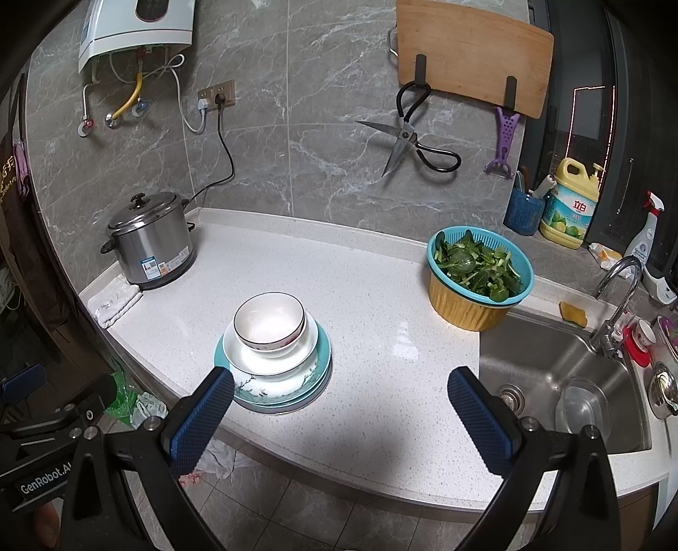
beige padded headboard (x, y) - can't see any beige padded headboard
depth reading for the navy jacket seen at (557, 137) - not in this picture
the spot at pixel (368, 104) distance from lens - 524mm
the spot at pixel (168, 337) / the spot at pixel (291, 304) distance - 329mm
